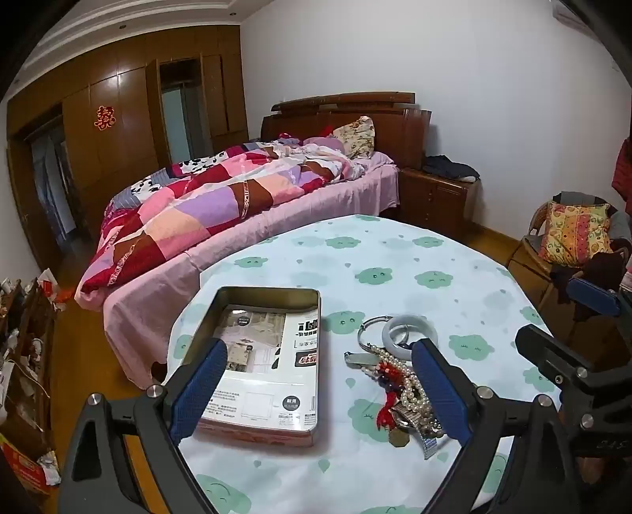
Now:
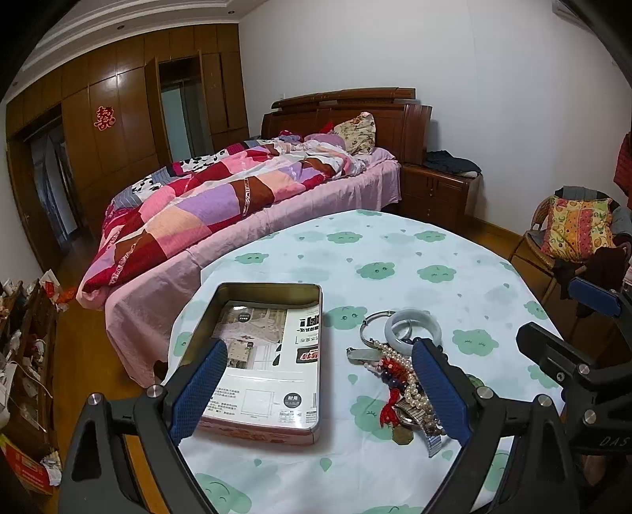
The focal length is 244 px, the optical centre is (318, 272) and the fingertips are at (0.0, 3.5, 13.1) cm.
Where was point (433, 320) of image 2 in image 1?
[430, 326]
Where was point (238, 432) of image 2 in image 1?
[238, 434]
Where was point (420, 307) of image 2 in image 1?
[417, 312]
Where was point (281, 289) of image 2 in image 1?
[280, 293]
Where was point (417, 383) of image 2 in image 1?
[413, 387]
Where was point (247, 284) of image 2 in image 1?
[247, 288]
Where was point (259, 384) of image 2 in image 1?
[258, 387]
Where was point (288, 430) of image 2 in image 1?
[287, 432]
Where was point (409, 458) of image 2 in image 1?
[406, 459]
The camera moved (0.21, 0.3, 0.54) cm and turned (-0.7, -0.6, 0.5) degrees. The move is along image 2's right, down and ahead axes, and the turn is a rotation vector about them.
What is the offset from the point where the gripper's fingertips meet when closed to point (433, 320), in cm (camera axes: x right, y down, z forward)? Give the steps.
In image 1: (430, 326)
Lens distortion: small
Corrected for the turn = (430, 326) rotated by (0.7, 0.6, -0.5) degrees = (433, 322)
Disparity in y = 322 - 320 = 2 px, too small to triangulate
Depth ≈ 28.2 cm
Right of the camera ≈ 14.6 cm
Down from the camera ≈ 6.2 cm
Offset = (right, down, depth) - fingertips = (14.6, 6.2, 28.2) - (0.0, 3.5, 13.1) = (14.6, 2.7, 15.1) cm
Between the fingers? no
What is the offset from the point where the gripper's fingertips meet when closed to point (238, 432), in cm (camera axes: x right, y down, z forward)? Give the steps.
In image 1: (238, 434)
Lens distortion: too large to triangulate
Depth ≈ 18.2 cm
Right of the camera ≈ -7.5 cm
Down from the camera ≈ 14.9 cm
Offset = (right, down, depth) - fingertips = (-7.5, 14.9, 18.2) - (0.0, 3.5, 13.1) = (-7.5, 11.4, 5.1) cm
Between the fingers? no
